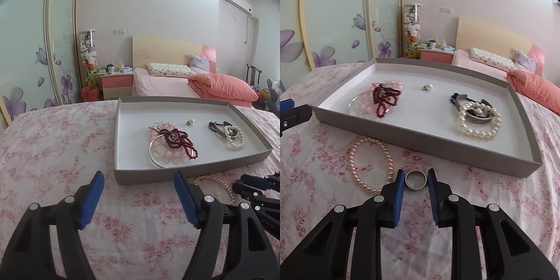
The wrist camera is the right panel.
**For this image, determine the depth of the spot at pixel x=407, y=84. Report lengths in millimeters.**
242 mm

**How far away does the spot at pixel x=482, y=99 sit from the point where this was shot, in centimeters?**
20.5 cm

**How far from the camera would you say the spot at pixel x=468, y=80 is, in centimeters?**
25.1 cm

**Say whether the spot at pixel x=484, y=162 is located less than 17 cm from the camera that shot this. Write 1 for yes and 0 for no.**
1

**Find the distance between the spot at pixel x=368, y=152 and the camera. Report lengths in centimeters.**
14.5 cm

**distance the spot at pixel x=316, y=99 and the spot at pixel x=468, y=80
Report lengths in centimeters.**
29.3 cm

